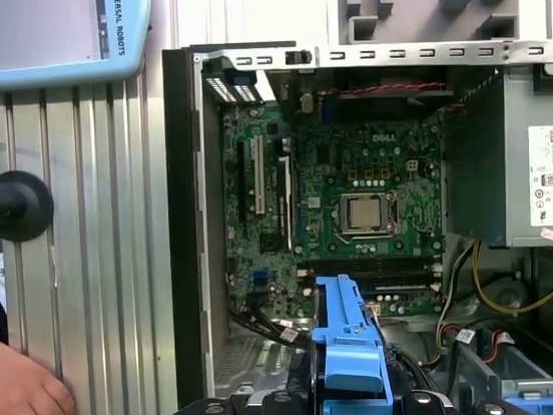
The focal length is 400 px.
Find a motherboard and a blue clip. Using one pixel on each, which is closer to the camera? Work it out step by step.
Motherboard: at (333, 197), depth ≈ 44.7 cm
Blue clip: at (351, 338), depth ≈ 14.1 cm
Comparison: 14.1 < 44.7
Closer to the camera: blue clip
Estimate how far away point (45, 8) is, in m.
0.426
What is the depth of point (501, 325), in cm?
45.0
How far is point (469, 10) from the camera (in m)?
0.450
